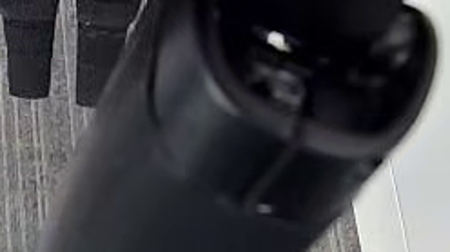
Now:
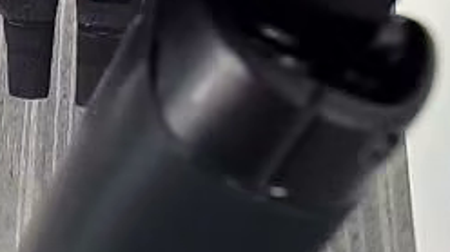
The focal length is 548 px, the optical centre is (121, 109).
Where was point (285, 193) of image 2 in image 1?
on the gripper
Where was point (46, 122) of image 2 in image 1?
out of view
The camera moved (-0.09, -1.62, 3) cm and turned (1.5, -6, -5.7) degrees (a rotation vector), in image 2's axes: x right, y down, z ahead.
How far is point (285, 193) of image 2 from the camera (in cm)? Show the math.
In image 1: it moves with the camera, so can't triangulate
Estimated depth ≈ 5.2 cm
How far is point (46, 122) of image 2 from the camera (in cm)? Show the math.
In image 1: out of view, so can't triangulate
Estimated depth ≈ 60.0 cm
